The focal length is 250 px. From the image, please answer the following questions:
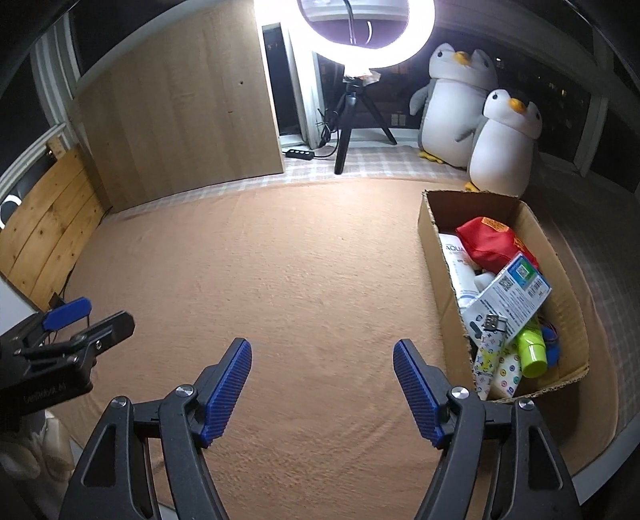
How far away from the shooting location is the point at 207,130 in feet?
1.312

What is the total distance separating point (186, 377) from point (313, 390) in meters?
0.154

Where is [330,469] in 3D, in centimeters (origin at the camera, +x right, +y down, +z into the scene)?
(0.8, 17.7, 17.8)

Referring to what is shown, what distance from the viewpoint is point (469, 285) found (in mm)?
230

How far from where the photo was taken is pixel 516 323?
17.7 cm

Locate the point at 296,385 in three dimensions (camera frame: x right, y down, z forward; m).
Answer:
(-0.026, 0.109, 0.233)

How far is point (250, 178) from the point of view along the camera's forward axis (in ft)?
1.580

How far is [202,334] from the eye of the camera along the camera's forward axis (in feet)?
0.910

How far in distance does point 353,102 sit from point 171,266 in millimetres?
434

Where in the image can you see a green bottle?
(532, 352)

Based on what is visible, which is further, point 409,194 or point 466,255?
point 409,194

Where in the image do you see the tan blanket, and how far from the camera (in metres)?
[280, 272], 0.318 metres

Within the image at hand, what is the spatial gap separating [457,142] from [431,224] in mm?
265

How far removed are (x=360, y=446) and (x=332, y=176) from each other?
16.89 inches

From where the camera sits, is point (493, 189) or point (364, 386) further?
point (493, 189)

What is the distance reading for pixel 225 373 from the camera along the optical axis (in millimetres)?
84

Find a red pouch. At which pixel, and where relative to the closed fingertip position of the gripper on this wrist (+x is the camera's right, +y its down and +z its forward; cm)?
(490, 242), offset (19.0, -7.6, 10.1)

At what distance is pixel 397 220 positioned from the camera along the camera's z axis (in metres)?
0.347

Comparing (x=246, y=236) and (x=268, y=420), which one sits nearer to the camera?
(x=268, y=420)

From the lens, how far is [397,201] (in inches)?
14.67
